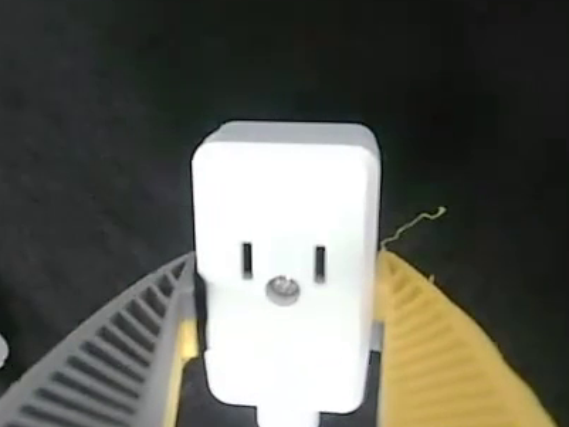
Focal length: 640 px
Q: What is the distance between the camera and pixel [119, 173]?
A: around 0.142 meters
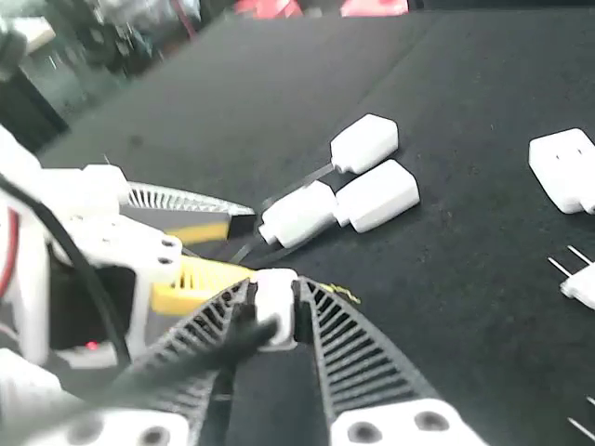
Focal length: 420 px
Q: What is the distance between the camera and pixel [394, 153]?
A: around 0.305 meters
